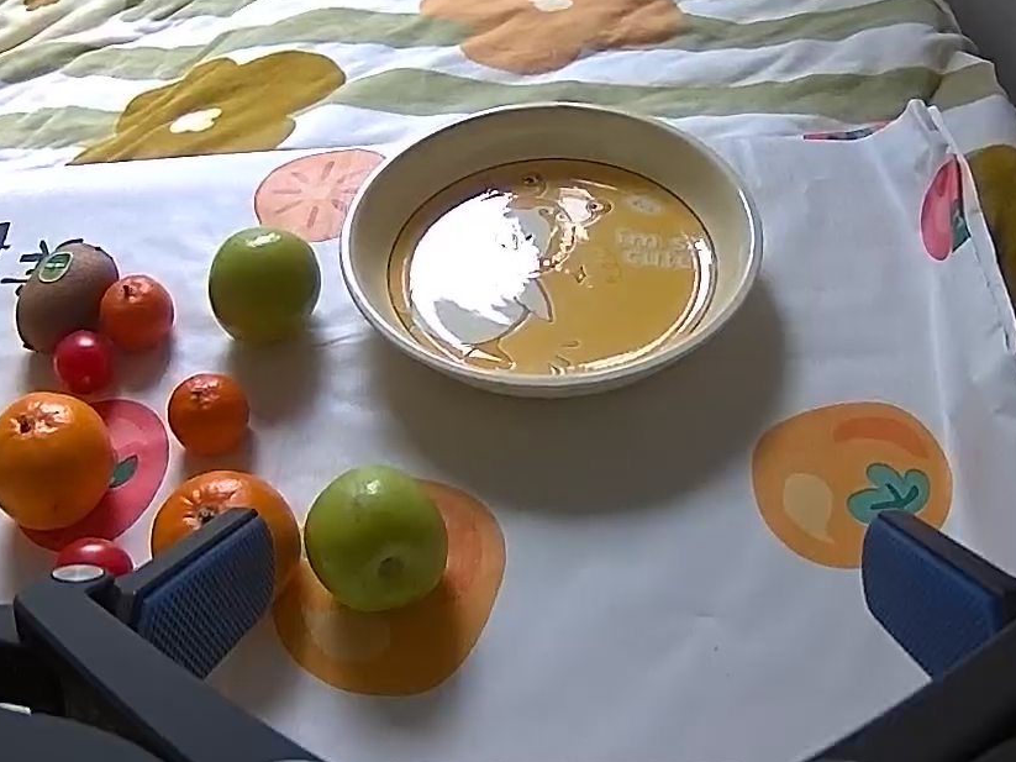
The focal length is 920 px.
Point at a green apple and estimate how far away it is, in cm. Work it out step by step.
Position in the image: (373, 535)
Edges: (338, 476), (413, 601)
Span in the image = sqrt((413 - 338)^2 + (601 - 476)^2) = 146 px
True span ≈ 5.3 cm
Distance from the camera = focal length * true span / span in the image = 920 * 5.3 / 146 = 33.4 cm
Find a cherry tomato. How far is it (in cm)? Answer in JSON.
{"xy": [85, 362], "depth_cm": 39.8}
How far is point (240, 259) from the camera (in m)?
0.407
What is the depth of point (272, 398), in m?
0.407
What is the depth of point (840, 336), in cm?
42.5
